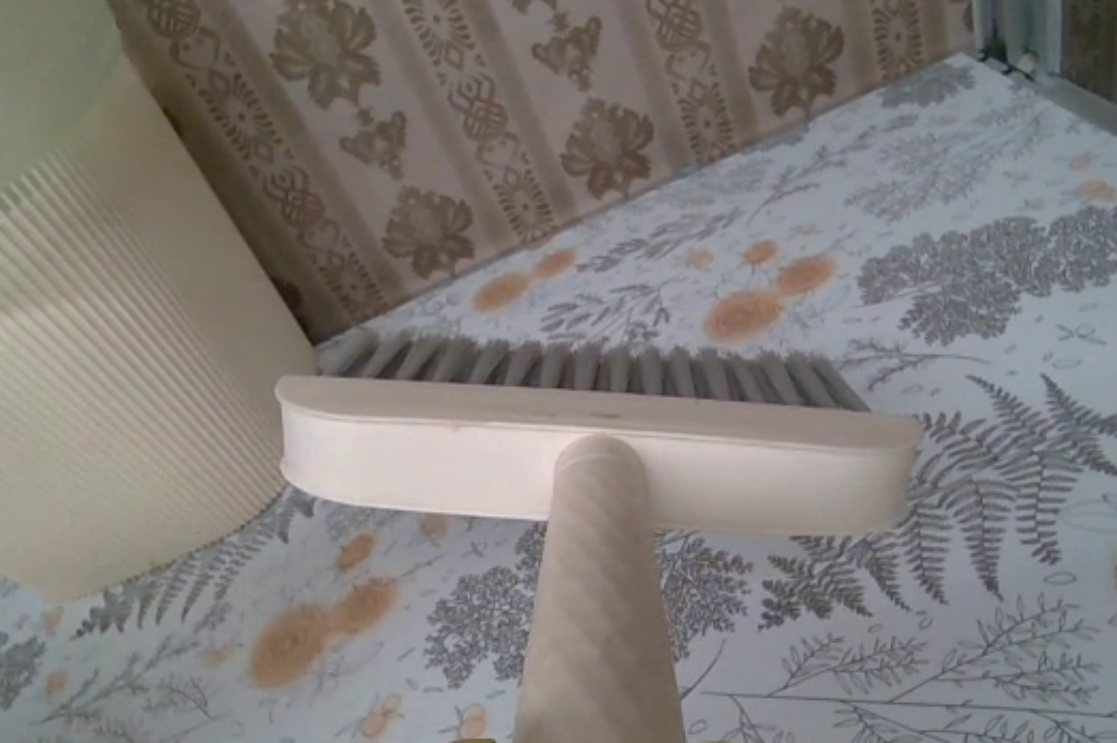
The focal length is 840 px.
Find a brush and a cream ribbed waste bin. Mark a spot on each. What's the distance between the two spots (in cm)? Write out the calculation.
Brush: pixel (611, 445), depth ~ 18.0 cm
Cream ribbed waste bin: pixel (95, 338), depth ~ 38.7 cm
Difference across the image ~ 24.1 cm
Depth difference = 38.7 - 18.0 = 20.7 cm
Straight-line distance = sqrt(difference across the image**2 + depth difference**2) = sqrt(24.1**2 + 20.7**2) = 31.8 cm
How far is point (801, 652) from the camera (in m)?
0.30
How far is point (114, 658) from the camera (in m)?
0.44
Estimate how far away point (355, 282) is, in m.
0.62
